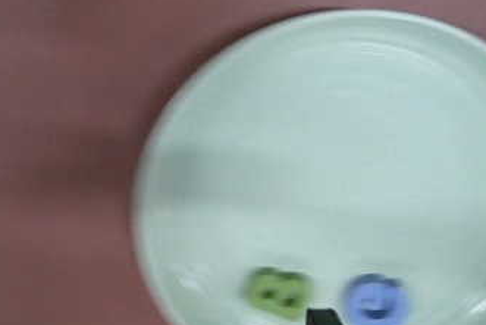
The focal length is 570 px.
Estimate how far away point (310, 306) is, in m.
0.292
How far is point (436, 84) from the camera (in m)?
0.258
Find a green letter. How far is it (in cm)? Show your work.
Location: (279, 292)
Opposite edges: (246, 281), (307, 301)
Span in pixels = √((307 − 246)² + (301 − 281)²) = 64 px
Real span ≈ 3.3 cm
Depth = focal length × real span / span in pixels = 570 × 3.3 / 64 = 29.4 cm
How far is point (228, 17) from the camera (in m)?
0.266
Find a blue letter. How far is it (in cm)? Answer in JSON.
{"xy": [378, 300], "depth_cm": 28.6}
